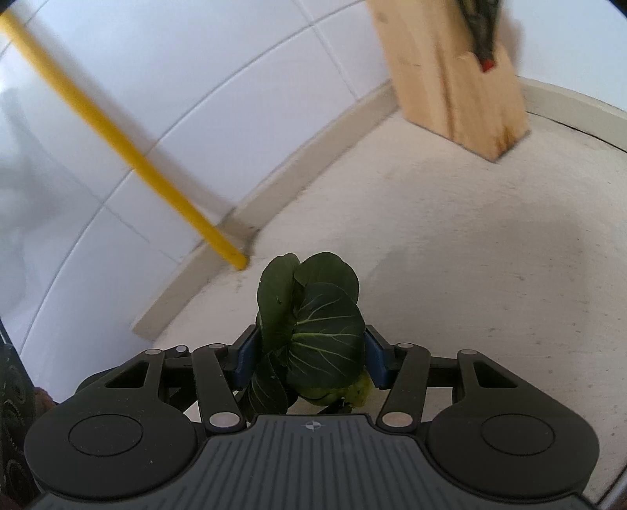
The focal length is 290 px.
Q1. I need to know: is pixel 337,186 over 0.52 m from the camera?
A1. No

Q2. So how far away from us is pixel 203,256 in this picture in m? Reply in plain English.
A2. About 0.348 m from the camera.

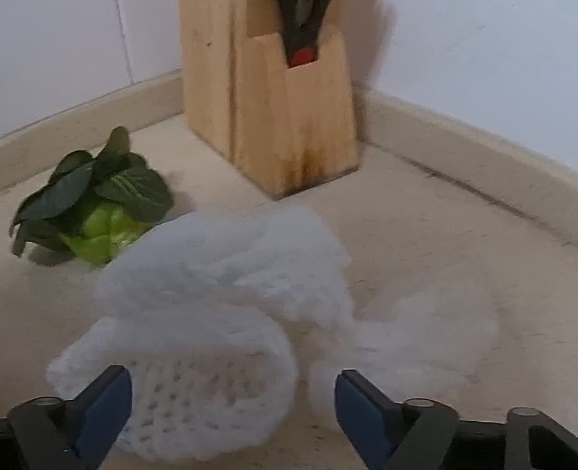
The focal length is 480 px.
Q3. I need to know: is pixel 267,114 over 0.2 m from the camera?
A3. Yes

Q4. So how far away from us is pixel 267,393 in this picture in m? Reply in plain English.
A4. About 0.165 m from the camera.

